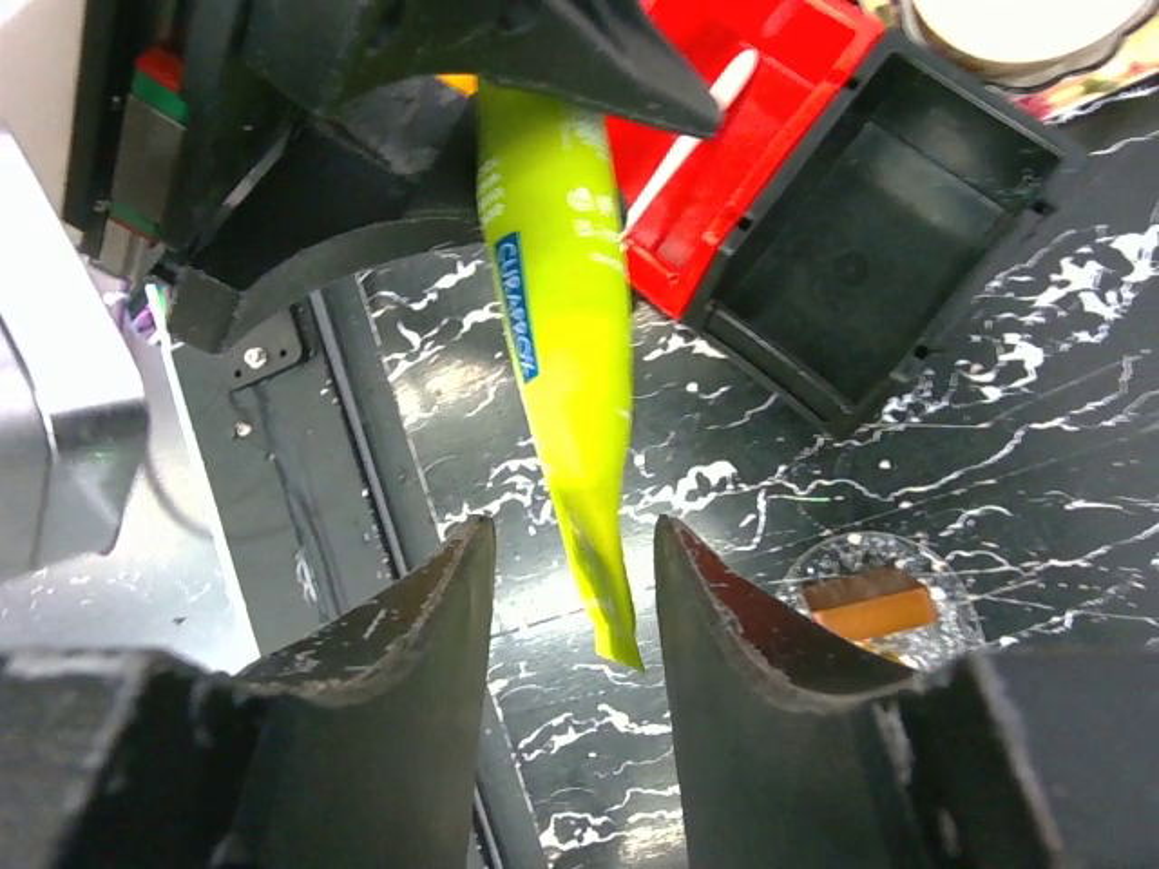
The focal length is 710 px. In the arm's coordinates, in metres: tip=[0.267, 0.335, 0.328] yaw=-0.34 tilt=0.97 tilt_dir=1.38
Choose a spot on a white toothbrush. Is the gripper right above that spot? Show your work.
White toothbrush: at (730, 82)
Where the gripper would land: (578, 534)
Gap right in the picture ≈ 0.035 m
Gap up in the picture ≈ 0.265 m
Picture right, in the arm's axes = (cos(yaw), sin(yaw)) = (cos(-0.34), sin(-0.34)) = (0.943, -0.333)
Picture up, in the arm's axes = (-sin(yaw), cos(yaw)) = (0.333, 0.943)
Move = gap right × picture right + gap up × picture up = 0.035 × (0.943, -0.333) + 0.265 × (0.333, 0.943) = (0.121, 0.238) m
New position = tip + move = (0.267, 0.335) + (0.121, 0.238) = (0.388, 0.573) m
Length of the move = √(0.121² + 0.238²) = 0.267 m
Lined up (within 0.02 m)? 0.267 ≥ 0.02, so no
